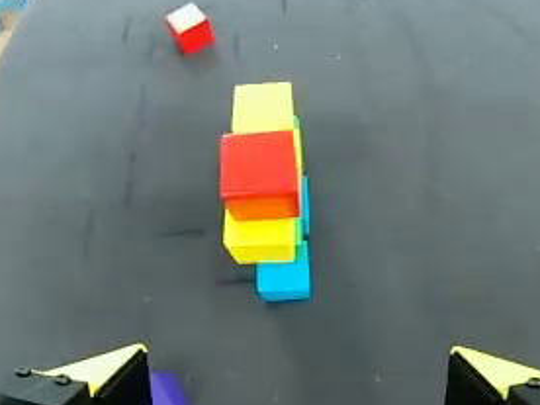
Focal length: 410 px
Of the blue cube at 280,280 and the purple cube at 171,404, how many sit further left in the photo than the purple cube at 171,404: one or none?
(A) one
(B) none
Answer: (B)
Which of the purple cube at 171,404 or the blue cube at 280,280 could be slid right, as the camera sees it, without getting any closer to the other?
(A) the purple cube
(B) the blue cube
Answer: (B)
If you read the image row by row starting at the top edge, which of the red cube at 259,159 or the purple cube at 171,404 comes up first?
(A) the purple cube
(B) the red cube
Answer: (B)
